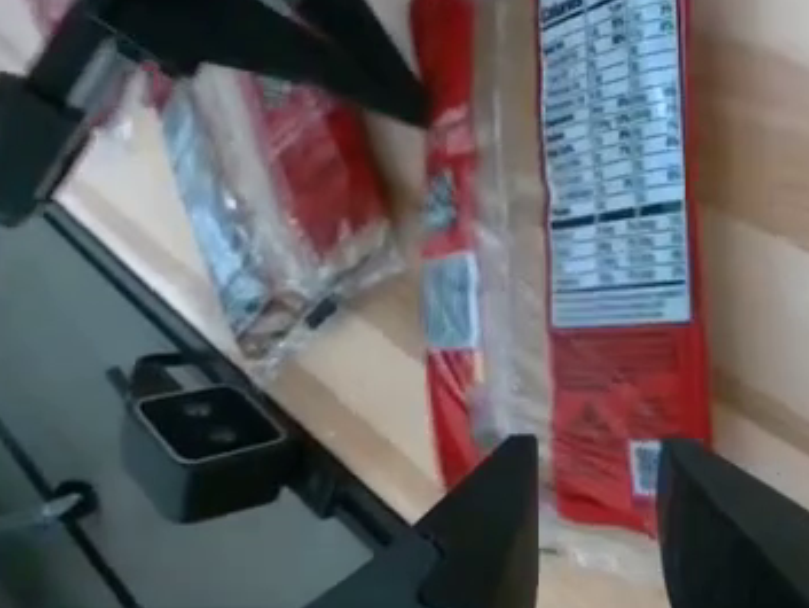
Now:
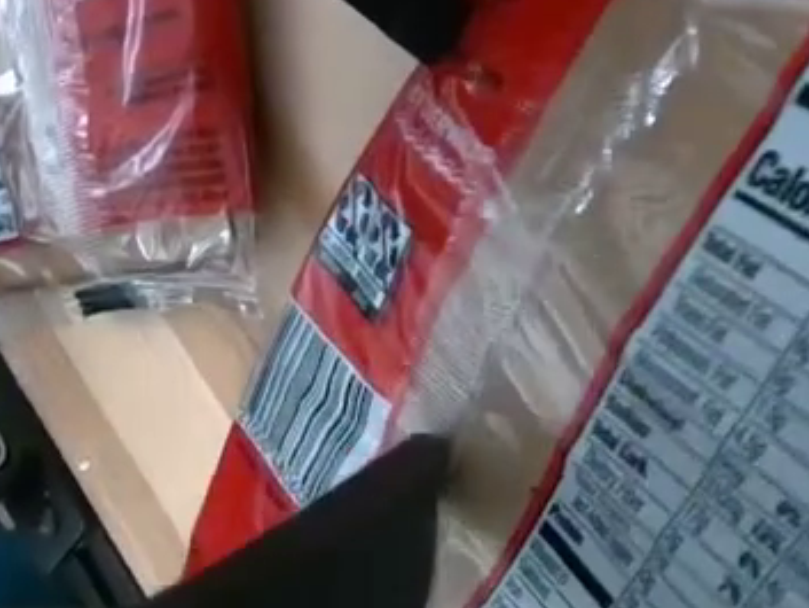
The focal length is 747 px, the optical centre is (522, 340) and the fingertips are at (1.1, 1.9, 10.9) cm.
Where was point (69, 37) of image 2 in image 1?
[280, 178]
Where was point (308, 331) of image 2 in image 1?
[433, 266]
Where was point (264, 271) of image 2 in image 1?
[406, 253]
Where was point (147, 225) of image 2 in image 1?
[336, 251]
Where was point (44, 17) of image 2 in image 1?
[265, 172]
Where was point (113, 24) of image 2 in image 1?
[297, 159]
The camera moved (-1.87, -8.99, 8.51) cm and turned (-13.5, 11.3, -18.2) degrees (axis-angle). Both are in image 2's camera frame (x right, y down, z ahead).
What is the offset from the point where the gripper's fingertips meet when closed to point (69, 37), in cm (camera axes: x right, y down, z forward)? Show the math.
Match in image 1: (280, 178)
Lens distortion: small
Without the rotation = (280, 178) rotated by (13.5, -11.3, 18.2) degrees = (179, -152)
Disparity in y = -152 - 37 = -189 px
Pixels from centre = -152 - 340 = -492 px
Depth = (focal length * move down - pixels from centre * move ahead) / disparity = (747 * (-8.99) - (-492) * 8.51) / (-189) = (-6715.53 - (-4186.92)) / (-189) = -2528.61 / (-189) = 13.4 cm
Right of the camera = (x - centre x) * depth / focal length = (69 - 522) * 13.4 / 747 = -8.1 cm
Down from the camera = (y - centre y) * depth / focal length = (37 - 340) * 13.4 / 747 = -5.4 cm
From the fingertips = (right, down, depth) - fingertips = (-8.1, -5.4, 13.4) - (1.1, 1.9, 10.9) = (-9.2, -7.3, 2.5) cm
Would the fingertips close on that exact spot? no
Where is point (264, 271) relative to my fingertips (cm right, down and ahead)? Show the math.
Match in image 1: (406, 253)
Lens distortion: small
Without the rotation = (406, 253) rotated by (13.5, -11.3, 18.2) degrees = (305, -3)
Disparity in y = -3 - 271 = -274 px
Pixels from centre = -3 - 340 = -343 px
Depth = (focal length * move down - pixels from centre * move ahead) / disparity = (747 * (-8.99) - (-343) * 8.51) / (-274) = (-6715.53 - (-2918.93)) / (-274) = -3796.6 / (-274) = 13.9 cm
Right of the camera = (x - centre x) * depth / focal length = (264 - 522) * 13.9 / 747 = -4.8 cm
Down from the camera = (y - centre y) * depth / focal length = (271 - 340) * 13.9 / 747 = -1.3 cm
From the fingertips = (right, down, depth) - fingertips = (-4.8, -1.3, 13.9) - (1.1, 1.9, 10.9) = (-5.9, -3.2, 3.0) cm
Would the fingertips close on that exact spot? no
